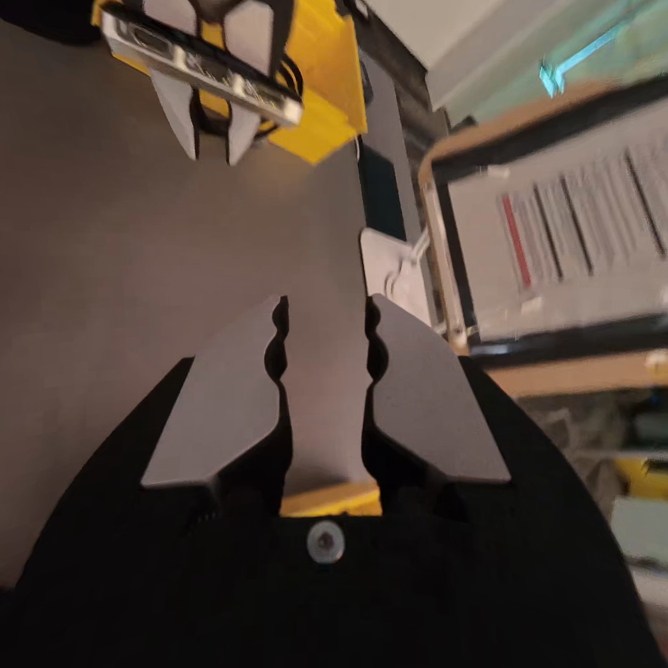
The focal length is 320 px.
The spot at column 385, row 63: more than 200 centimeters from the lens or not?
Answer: yes
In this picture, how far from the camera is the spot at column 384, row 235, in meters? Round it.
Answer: I'd say 0.57 meters.
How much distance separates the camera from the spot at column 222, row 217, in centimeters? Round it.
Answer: It's roughly 36 centimeters from the lens.
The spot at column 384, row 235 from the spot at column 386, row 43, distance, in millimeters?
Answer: The distance is about 3078 millimeters.
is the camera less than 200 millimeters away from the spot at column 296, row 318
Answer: no
